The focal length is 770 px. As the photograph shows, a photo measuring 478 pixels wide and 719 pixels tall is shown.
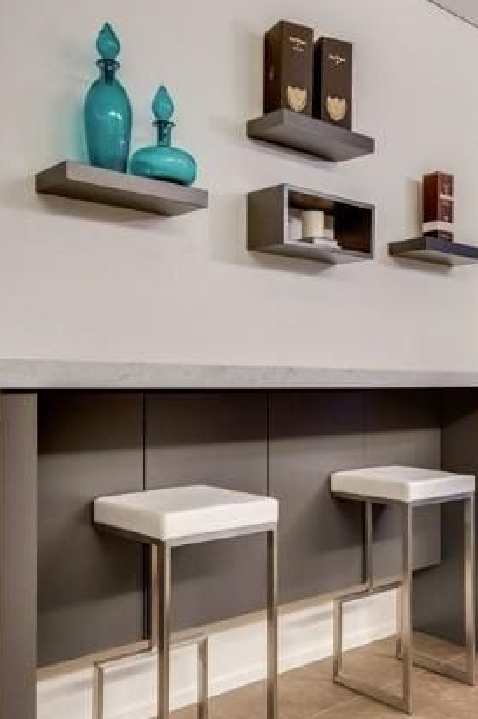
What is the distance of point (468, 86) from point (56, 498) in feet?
9.07

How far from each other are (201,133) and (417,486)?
1.36 meters

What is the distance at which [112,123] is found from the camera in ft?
7.49

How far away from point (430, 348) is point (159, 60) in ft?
5.35

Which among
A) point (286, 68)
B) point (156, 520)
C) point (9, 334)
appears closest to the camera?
point (156, 520)

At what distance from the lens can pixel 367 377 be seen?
232 cm

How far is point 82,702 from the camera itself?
2.28 metres

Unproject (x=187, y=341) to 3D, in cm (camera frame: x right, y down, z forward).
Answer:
(-16, -5, 257)

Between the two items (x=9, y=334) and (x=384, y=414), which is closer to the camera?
(x=9, y=334)

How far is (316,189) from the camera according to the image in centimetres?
295

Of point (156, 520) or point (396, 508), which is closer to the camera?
point (156, 520)

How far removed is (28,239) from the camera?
2252 mm

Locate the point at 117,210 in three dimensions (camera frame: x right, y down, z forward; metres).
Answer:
(-0.36, -0.44, 2.43)

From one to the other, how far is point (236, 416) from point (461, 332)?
60.7 inches

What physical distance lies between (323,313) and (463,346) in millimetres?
933

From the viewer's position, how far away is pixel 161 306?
99.1 inches

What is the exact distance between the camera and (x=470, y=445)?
299 centimetres

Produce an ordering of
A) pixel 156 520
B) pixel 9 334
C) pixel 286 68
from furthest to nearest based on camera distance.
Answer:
pixel 286 68
pixel 9 334
pixel 156 520

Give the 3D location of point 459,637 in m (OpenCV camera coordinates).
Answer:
(0.89, 1.13, 2.98)

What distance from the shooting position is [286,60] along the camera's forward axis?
275 cm

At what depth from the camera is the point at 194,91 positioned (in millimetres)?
2658

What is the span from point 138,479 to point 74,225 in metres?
0.76

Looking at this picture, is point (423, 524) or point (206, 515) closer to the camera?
point (206, 515)
